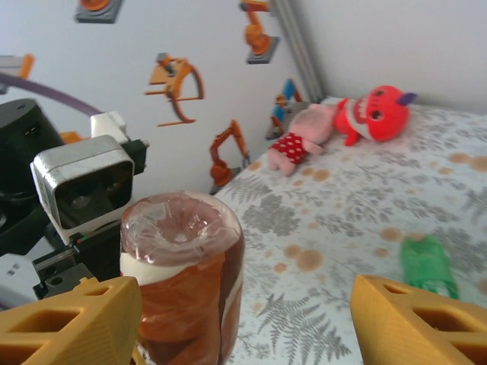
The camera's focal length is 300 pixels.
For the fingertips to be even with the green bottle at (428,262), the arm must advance 0.23 metres.
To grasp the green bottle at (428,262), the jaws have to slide right.
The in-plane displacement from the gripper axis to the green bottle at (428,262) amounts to 0.23 metres right and 0.19 metres down.
